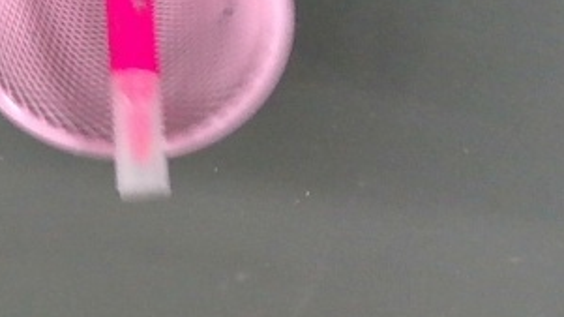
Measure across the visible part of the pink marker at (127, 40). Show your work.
Actual size ~ 1.4 cm
Edge pixels: (108, 42), (156, 38)
Size in the image = sqrt((156 - 108)**2 + (42 - 38)**2) = 48 px
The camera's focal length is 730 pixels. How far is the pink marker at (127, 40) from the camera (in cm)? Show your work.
Distance = focal length * actual size / size in the image = 730 * 1.4 / 48 = 21.3 cm
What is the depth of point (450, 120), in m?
0.34
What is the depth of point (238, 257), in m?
0.41
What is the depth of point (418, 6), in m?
0.30
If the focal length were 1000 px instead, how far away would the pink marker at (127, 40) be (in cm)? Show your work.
Distance = focal length * actual size / size in the image = 1000 * 1.4 / 48 = 29.2 cm
